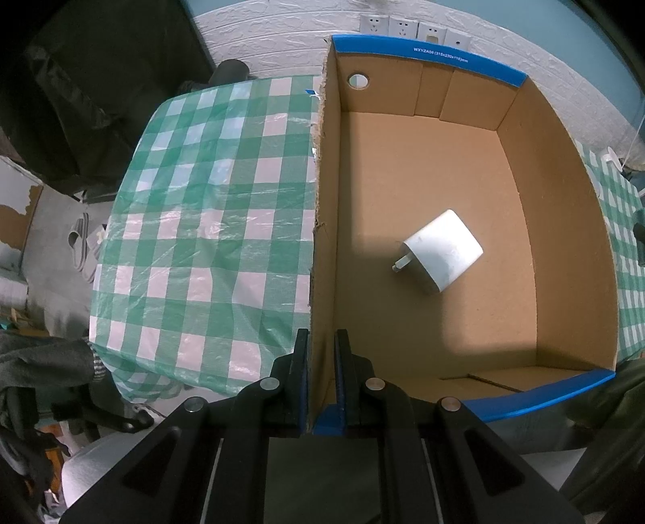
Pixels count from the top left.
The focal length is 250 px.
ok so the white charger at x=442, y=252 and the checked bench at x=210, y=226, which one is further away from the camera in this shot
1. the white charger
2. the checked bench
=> 2.
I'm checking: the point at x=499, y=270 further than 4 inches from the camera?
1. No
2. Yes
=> 2.
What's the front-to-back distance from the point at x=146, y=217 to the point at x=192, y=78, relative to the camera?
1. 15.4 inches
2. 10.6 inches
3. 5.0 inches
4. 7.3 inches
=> 2.
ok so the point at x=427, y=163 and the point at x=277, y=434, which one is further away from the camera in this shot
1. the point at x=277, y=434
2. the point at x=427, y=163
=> 2.
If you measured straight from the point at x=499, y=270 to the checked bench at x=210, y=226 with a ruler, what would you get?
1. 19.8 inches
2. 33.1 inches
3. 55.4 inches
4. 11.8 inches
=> 4.
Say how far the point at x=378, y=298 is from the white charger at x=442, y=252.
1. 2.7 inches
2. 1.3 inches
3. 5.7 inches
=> 1.
